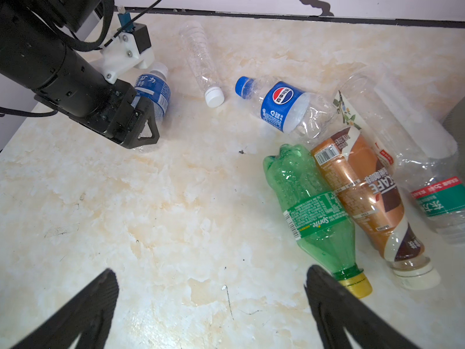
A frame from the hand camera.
To get the tool pointing straight at the white cap seen at (214, 93), which way do I go and by how much?
Answer: right: 1.0cm, up: 4.0cm
I need the approach-axis distance from the fingertips to the green bottle.
Answer: 9.4cm
Operator question: is the green bottle on the right of the gripper?
Answer: yes
Please estimate how far the white cap seen at (214, 93) lies ahead of the gripper tips along its pointing axis.
Answer: 28.5cm
